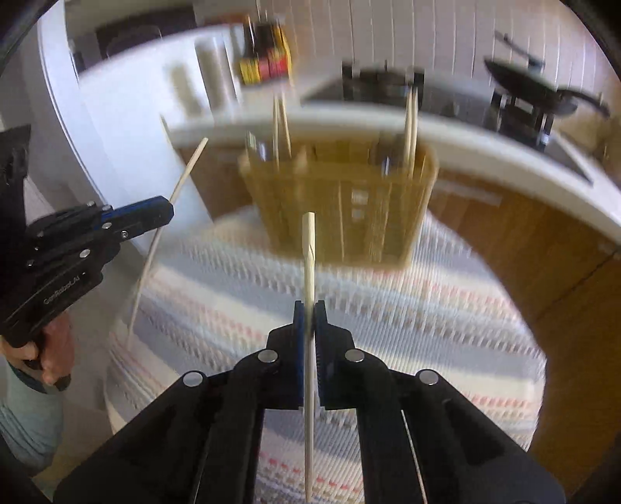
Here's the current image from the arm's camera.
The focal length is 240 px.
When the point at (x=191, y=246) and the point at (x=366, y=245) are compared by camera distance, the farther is the point at (x=191, y=246).
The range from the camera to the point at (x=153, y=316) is 30cm.
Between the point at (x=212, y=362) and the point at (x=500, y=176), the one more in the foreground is the point at (x=212, y=362).
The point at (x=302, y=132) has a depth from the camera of 38cm.
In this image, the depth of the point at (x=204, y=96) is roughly 54cm.
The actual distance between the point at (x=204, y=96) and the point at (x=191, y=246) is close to 50cm.
